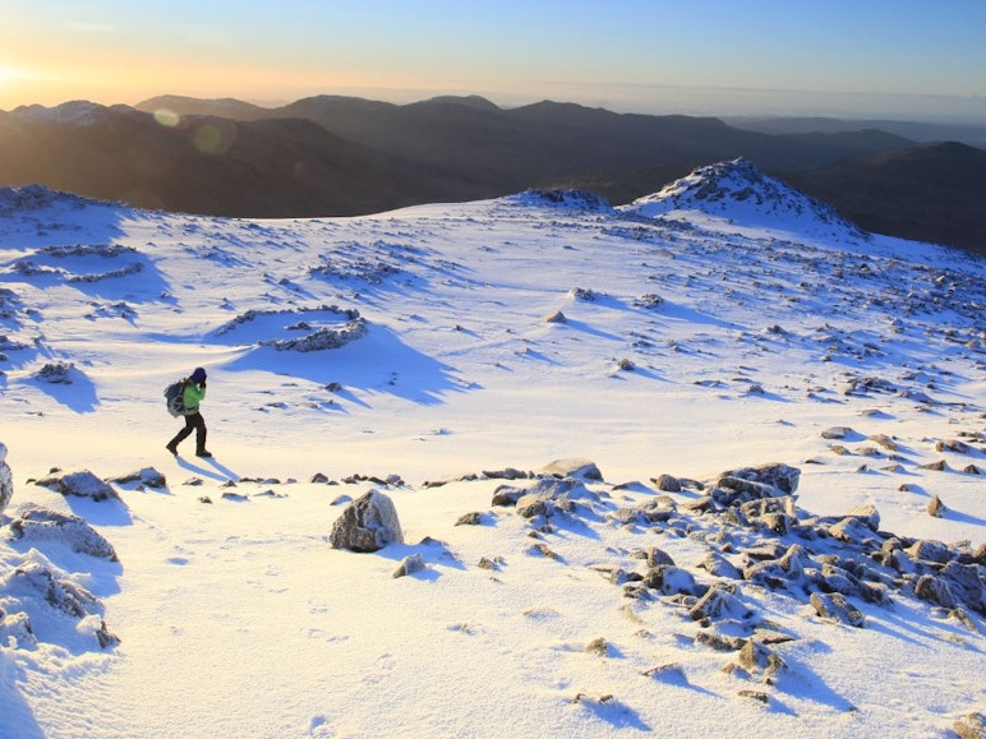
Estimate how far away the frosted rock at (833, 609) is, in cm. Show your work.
Edges: (809, 600), (864, 617)
Physical span ~ 40.9 cm
Span in the image = sqrt((864 - 809)**2 + (617 - 600)**2) = 58 px
Focal length ~ 770 px
Depth = focal length * physical span / span in the image = 770 * 40.9 / 58 = 543.0 cm
